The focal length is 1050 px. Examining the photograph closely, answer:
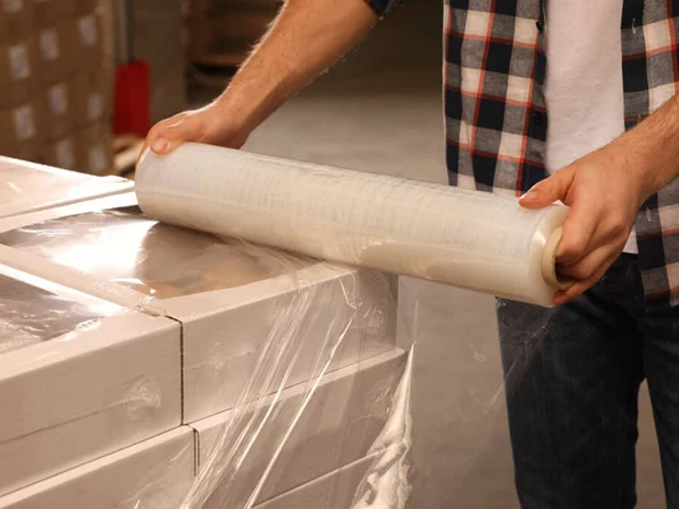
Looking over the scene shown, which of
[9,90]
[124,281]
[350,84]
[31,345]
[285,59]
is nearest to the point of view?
[31,345]

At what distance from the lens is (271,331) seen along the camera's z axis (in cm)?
107

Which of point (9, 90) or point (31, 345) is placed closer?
point (31, 345)

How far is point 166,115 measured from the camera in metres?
5.78

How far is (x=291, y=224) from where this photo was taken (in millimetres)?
1171

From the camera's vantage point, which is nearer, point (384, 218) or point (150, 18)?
point (384, 218)

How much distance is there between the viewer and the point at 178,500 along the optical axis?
100 cm

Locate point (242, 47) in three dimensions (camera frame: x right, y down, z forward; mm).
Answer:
(-619, -1324, 6736)

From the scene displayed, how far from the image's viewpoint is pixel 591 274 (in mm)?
1058

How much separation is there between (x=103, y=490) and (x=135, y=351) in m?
0.13

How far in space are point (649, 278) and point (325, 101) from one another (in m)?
5.20

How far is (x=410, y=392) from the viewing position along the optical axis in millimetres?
1194

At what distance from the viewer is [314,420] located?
1.10 meters

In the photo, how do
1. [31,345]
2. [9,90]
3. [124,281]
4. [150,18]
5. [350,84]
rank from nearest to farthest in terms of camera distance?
[31,345], [124,281], [9,90], [150,18], [350,84]

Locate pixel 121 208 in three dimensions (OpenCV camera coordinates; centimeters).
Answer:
(-29, -6, 142)

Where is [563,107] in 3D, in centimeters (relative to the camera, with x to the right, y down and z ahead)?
(30, -20, 140)

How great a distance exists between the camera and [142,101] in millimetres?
5040

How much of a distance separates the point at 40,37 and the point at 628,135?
2.69m

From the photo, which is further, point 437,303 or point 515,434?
point 515,434

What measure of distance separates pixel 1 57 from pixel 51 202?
201 cm

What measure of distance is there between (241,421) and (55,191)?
0.56 metres

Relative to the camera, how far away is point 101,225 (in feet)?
4.37

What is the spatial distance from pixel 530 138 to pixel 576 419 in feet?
1.35
